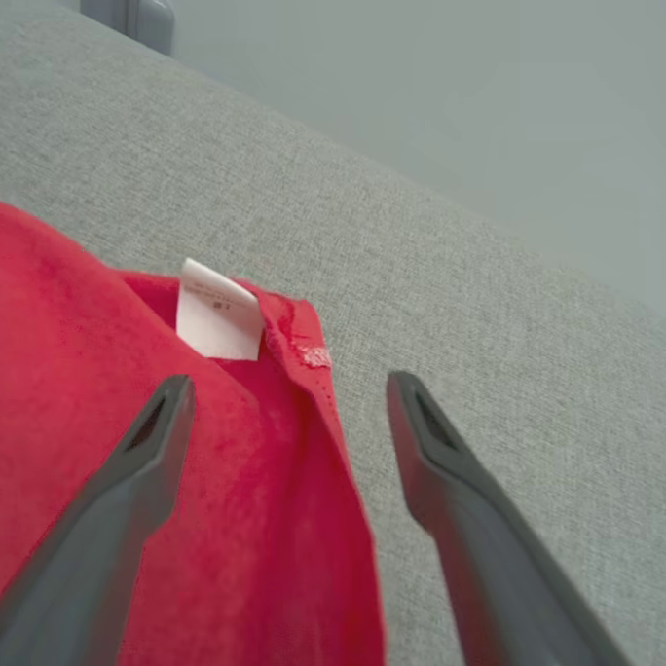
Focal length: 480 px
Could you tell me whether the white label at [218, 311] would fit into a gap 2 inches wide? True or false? true
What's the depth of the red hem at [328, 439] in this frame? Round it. 5 inches
